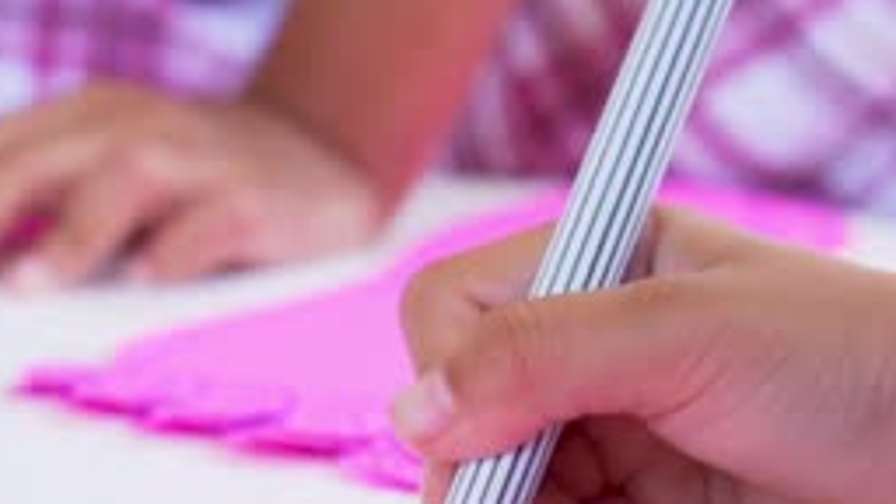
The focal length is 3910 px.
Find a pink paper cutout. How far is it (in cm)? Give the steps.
Location: (341, 348)
Opposite edges: (19, 390), (838, 215)
Apparent span = sqrt((838 - 19)^2 + (390 - 215)^2) = 837 px
True span: about 17.0 cm
Depth = focal length * true span / apparent span = 3910 * 17.0 / 837 = 79.4 cm
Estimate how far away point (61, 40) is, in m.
1.123
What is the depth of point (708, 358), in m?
0.613
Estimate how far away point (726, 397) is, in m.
0.618
